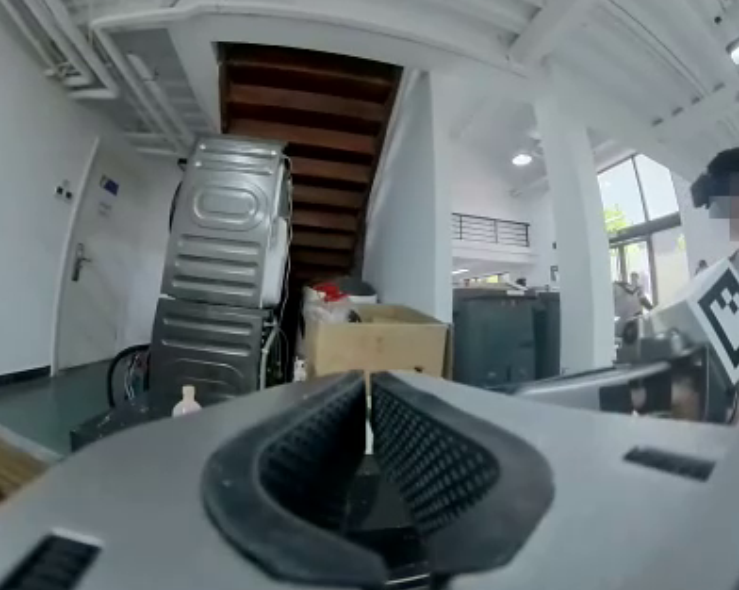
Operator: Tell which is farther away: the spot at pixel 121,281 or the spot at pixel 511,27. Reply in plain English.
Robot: Given the spot at pixel 121,281 and the spot at pixel 511,27, the farther one from the lens is the spot at pixel 121,281.
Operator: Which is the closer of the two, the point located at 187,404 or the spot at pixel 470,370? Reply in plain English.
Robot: The point located at 187,404 and the spot at pixel 470,370 differ in depth, and the closer of them is the point located at 187,404.
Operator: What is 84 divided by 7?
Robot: 12
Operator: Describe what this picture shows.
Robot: A wide-angle view past a gripper's black textured fingers shows a white-walled room with wooden stairs, stacked dark metal panels, a cardboard box, and part of a person at the right edge.
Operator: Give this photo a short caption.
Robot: Gripper in a white-walled workspace
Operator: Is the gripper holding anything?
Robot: No, the gripper doesn't appear to be holding anything.
